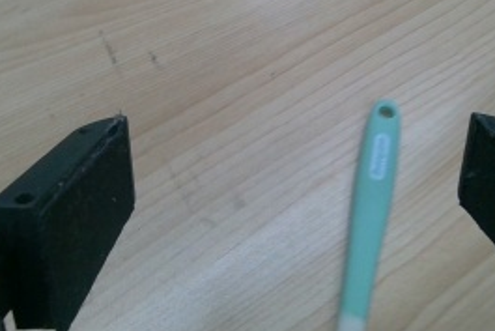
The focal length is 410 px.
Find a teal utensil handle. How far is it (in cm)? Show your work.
Location: (376, 172)
Opposite edges: (351, 216), (385, 221)
Span in pixels = √((385 - 351)² + (221 - 216)²) = 34 px
Physical span ≈ 1.5 cm
Depth = focal length × physical span / span in pixels = 410 × 1.5 / 34 = 18.1 cm
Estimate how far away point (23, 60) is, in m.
0.24
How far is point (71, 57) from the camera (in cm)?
24.1
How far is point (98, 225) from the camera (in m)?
0.08
